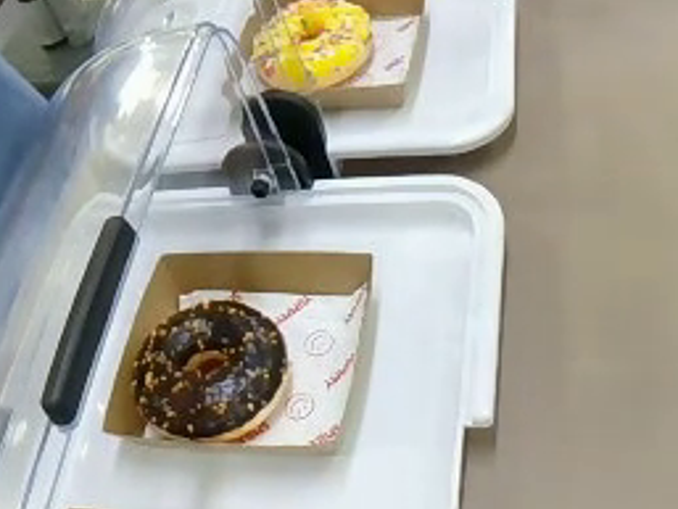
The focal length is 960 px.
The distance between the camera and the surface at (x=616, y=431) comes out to 50.0 cm.
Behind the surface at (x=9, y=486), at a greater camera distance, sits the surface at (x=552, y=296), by 23.4 cm.
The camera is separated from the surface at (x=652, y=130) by 63.4 cm.
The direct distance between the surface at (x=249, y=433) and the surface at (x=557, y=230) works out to 23.3 cm.
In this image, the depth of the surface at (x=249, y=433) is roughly 52.9 cm.
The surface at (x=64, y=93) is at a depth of 51.7 cm.
